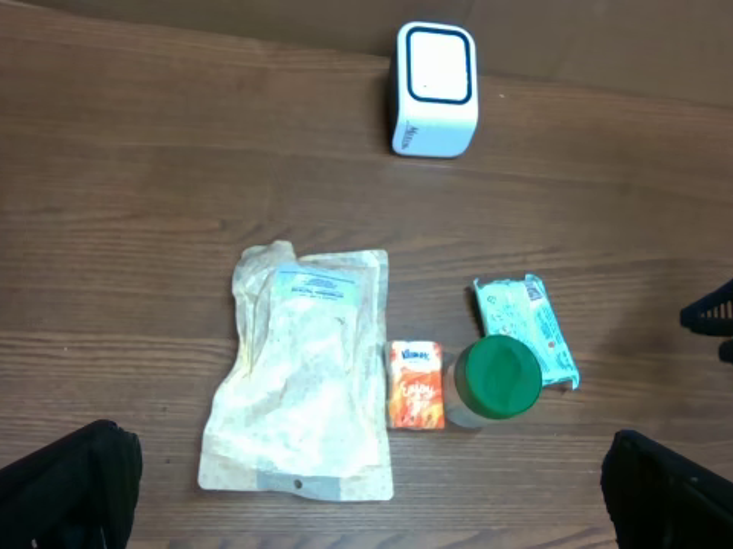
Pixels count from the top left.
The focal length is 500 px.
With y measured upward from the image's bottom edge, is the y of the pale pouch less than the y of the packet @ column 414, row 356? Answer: Yes
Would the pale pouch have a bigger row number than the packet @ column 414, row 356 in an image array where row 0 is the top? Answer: Yes
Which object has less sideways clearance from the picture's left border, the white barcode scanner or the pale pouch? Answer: The pale pouch
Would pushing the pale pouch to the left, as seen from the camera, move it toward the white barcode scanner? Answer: No
